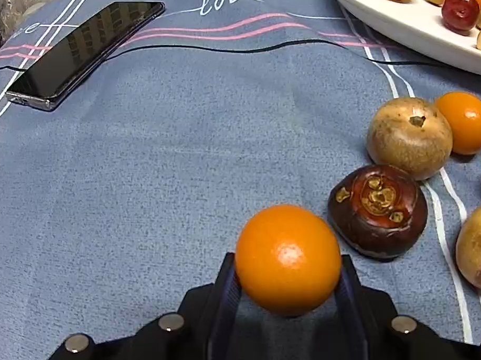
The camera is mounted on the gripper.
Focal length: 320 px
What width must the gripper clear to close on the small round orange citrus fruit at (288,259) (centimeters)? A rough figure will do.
about 4 cm

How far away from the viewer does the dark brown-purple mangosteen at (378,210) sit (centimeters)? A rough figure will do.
about 12 cm

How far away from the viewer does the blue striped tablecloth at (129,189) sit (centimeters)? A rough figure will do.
about 15 cm

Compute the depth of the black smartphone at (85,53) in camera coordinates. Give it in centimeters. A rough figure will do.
about 21 cm

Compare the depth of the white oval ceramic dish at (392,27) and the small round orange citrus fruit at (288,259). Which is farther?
the white oval ceramic dish

